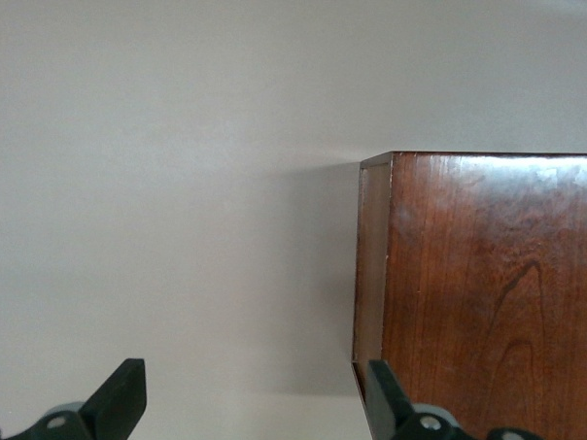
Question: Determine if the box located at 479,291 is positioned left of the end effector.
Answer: no

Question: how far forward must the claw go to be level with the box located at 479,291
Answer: 24.3 cm

